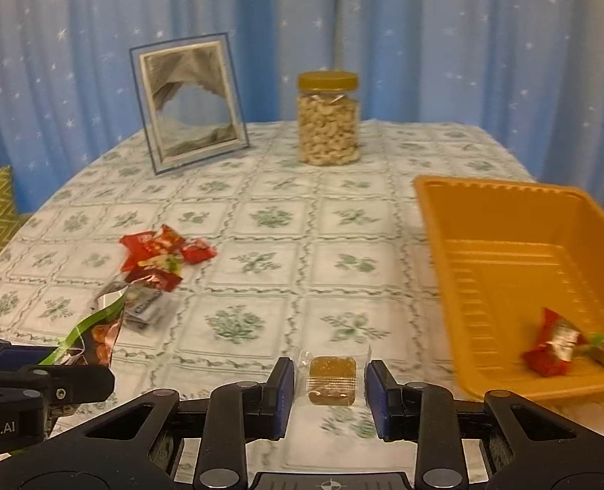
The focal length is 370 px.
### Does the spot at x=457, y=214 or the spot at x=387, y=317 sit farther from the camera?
The spot at x=457, y=214.

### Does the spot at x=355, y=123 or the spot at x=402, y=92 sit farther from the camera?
The spot at x=402, y=92.

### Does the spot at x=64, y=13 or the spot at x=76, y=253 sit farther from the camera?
The spot at x=64, y=13.

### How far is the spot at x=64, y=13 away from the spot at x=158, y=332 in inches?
Approx. 37.6 in.

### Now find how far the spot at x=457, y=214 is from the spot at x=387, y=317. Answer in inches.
Approx. 6.0 in.

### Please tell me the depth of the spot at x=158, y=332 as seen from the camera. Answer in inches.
Approx. 12.1 in.

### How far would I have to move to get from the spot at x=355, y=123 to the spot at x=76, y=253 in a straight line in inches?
Approx. 17.3 in.

